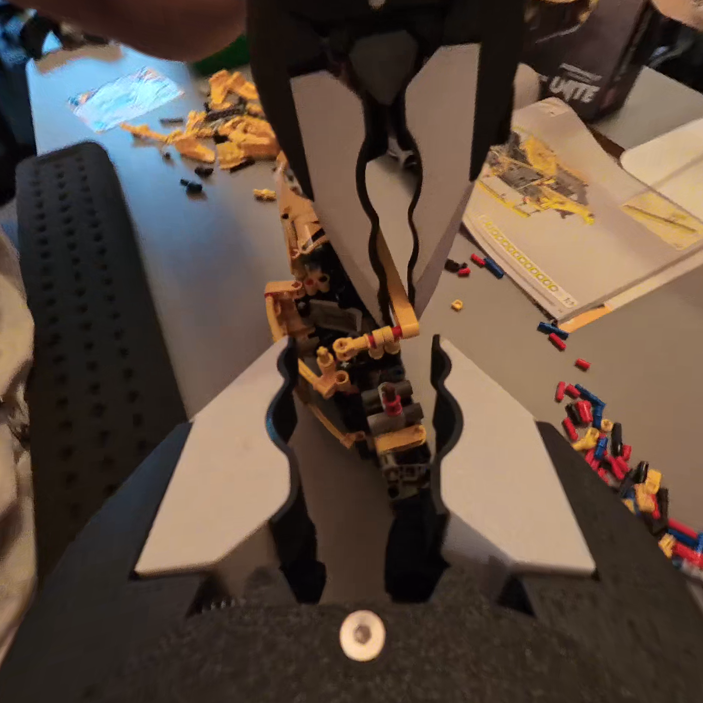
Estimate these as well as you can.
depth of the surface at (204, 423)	9 cm
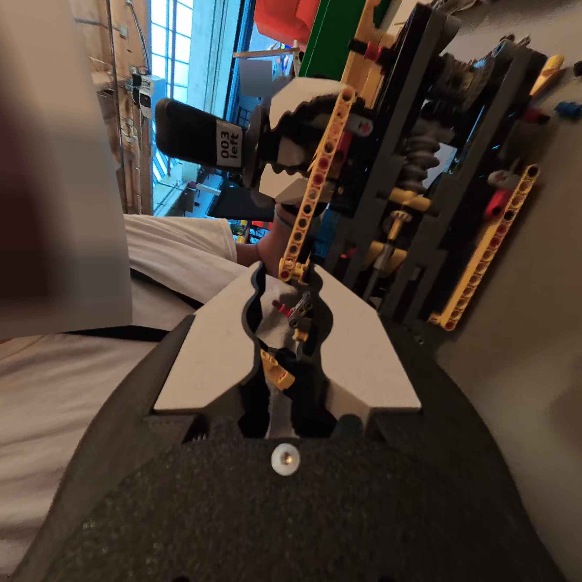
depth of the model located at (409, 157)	15 cm
